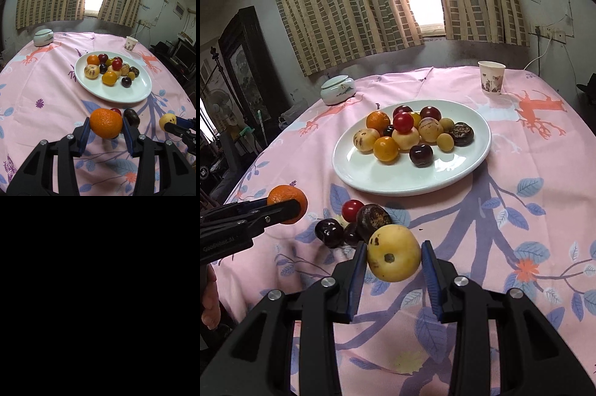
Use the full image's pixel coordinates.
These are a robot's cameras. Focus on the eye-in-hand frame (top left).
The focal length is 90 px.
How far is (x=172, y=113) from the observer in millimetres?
240

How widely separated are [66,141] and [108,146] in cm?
12.2

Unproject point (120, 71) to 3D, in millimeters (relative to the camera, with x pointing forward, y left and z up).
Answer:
(275, -70, 83)

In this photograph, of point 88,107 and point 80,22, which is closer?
point 88,107

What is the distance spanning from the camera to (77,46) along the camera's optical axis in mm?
417

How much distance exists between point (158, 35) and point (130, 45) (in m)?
1.116

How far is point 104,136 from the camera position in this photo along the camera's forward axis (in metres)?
0.103

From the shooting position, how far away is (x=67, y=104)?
0.216 m

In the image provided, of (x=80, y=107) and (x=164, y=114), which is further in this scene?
(x=80, y=107)

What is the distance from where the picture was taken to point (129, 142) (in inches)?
3.10

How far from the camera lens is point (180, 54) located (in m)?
0.905

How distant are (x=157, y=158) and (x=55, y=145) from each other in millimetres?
208

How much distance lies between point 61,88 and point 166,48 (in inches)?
55.12

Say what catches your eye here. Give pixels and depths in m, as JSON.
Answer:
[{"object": "orange mandarin", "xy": [105, 125], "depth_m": 0.100}, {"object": "white lidded jar", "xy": [43, 37], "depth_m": 0.369}, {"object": "paper cup", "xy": [130, 43], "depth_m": 0.432}, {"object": "white plate", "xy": [133, 95], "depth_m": 0.259}]

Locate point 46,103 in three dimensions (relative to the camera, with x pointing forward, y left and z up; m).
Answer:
(0.208, 0.130, -0.013)

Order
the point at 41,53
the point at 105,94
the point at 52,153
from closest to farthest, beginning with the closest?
the point at 52,153, the point at 105,94, the point at 41,53

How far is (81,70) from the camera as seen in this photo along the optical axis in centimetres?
27.6

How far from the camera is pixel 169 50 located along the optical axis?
993 millimetres
